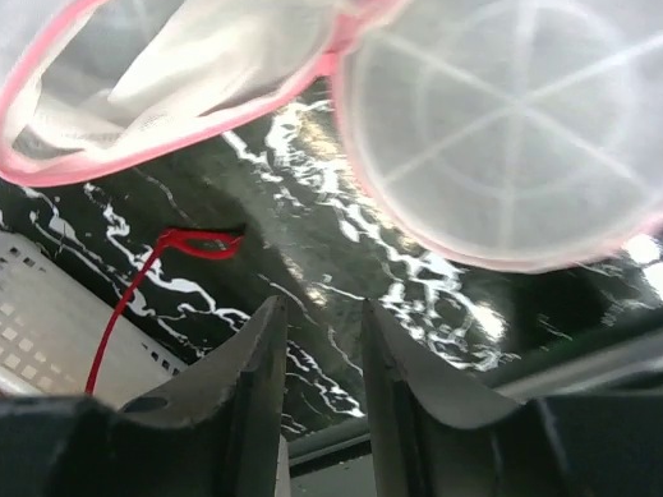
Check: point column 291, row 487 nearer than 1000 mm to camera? Yep
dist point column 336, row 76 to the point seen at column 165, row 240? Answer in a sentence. The segment joining point column 336, row 76 and the point seen at column 165, row 240 has a length of 153 mm.
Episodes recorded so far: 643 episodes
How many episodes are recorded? 643 episodes have been recorded so far.
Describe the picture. A black gripper hovers over a dark, white-veined marble-look surface holding pink-rimmed translucent items, a looped red cord and a pale perforated object.
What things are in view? Two clear containers or lids with pink rims, a red cord with a loop, a pale perforated basket-like object and black gripper fingers are in view.
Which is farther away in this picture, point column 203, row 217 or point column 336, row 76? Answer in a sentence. Between point column 203, row 217 and point column 336, row 76, the greater distance from the camera belongs to point column 203, row 217.
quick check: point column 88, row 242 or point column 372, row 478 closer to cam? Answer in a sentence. In this photo, of point column 88, row 242 and point column 372, row 478, the one closer to the camera is point column 88, row 242.
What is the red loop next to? The red loop is next to the pale perforated object, on the dark marbled surface.
